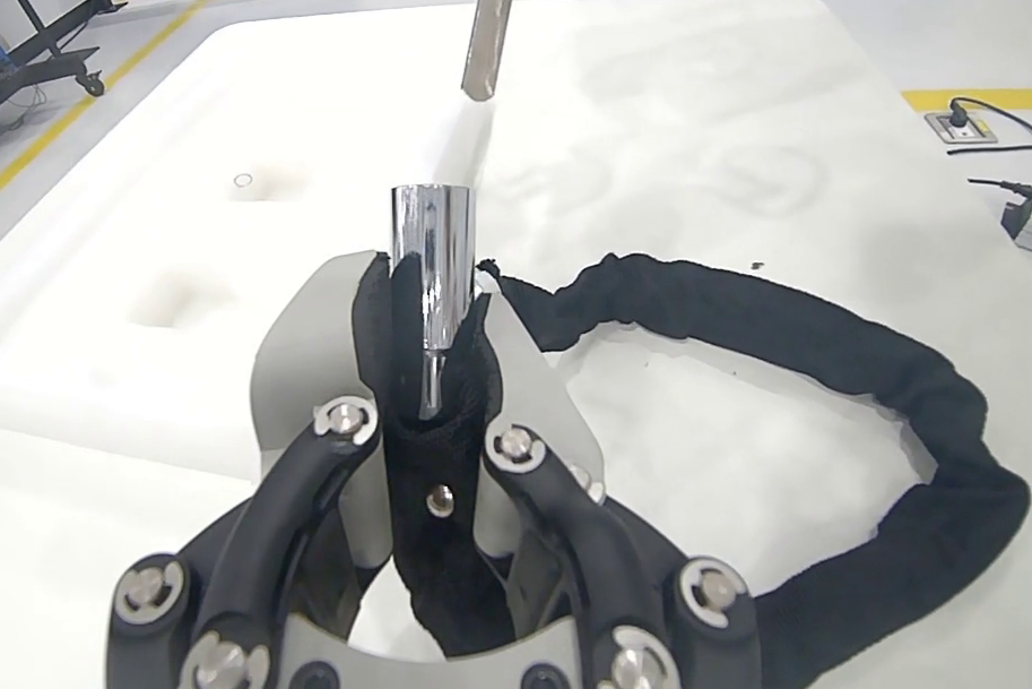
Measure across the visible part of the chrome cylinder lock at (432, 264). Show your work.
Real size: about 4.9 cm
Edge pixels: (431, 184), (436, 410)
Size in pixels = sqrt((436 - 431)^2 + (410 - 184)^2) = 226 px
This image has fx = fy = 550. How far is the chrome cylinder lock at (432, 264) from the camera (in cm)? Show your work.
Depth = focal length * real size / size in pixels = 550 * 4.9 / 226 = 11.9 cm
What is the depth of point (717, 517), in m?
0.185
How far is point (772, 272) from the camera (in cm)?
25.8
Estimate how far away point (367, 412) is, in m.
0.088
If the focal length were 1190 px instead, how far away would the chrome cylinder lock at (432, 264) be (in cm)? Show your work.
Depth = focal length * real size / size in pixels = 1190 * 4.9 / 226 = 25.8 cm
